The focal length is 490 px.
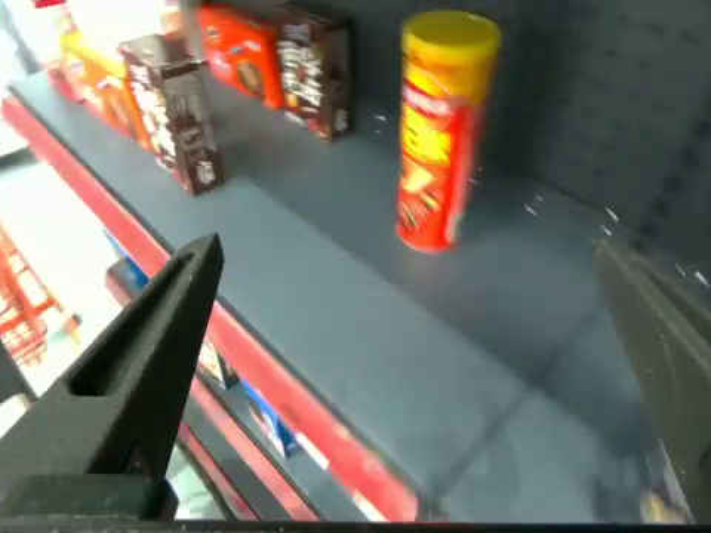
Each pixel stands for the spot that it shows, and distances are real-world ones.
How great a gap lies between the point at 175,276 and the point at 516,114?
433 mm

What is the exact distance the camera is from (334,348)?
0.41 m

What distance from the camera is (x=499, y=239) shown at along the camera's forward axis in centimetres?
49.6

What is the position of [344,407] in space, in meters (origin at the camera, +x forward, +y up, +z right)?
(0.376, -0.110, -0.008)

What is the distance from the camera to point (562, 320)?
427 millimetres

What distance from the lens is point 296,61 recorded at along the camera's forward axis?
0.59 metres

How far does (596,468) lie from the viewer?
1.115 ft

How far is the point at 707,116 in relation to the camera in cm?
35.1

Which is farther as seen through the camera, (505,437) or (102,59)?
(102,59)

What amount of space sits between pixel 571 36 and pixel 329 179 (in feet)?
0.95

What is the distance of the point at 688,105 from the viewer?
356 mm

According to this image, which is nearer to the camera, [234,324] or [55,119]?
[234,324]

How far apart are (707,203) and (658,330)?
1.247ft

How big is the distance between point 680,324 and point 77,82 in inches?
31.27

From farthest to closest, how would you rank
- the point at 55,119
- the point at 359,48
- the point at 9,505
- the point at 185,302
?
the point at 55,119
the point at 359,48
the point at 185,302
the point at 9,505

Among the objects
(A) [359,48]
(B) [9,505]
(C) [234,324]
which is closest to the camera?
(B) [9,505]

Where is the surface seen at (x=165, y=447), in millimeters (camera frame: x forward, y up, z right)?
(92, -34, -35)

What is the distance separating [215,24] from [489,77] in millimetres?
489

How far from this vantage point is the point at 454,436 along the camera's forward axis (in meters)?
0.36

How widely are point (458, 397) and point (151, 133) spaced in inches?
17.30

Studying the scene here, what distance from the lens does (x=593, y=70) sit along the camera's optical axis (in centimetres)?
39.0

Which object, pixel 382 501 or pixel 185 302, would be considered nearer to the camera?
pixel 185 302

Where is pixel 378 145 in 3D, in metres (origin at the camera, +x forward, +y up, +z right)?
(0.615, 0.154, 0.030)
